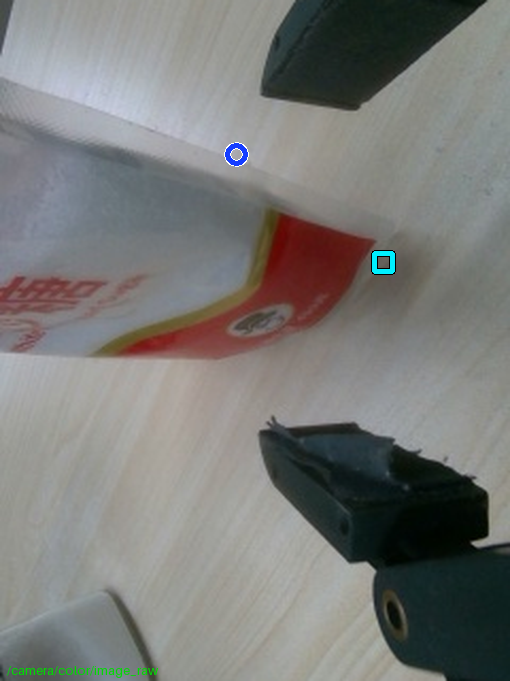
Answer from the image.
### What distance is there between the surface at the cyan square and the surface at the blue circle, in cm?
Somewhere around 9.4 cm.

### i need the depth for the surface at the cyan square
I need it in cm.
16.2 cm or so.

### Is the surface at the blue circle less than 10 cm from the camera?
no

